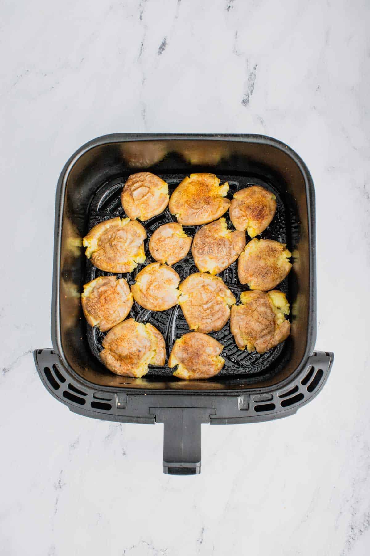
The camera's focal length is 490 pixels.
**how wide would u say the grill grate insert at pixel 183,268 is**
24.9cm

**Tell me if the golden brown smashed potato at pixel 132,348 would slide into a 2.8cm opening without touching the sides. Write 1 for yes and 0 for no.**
0

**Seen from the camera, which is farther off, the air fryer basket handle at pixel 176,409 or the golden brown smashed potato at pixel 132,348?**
the golden brown smashed potato

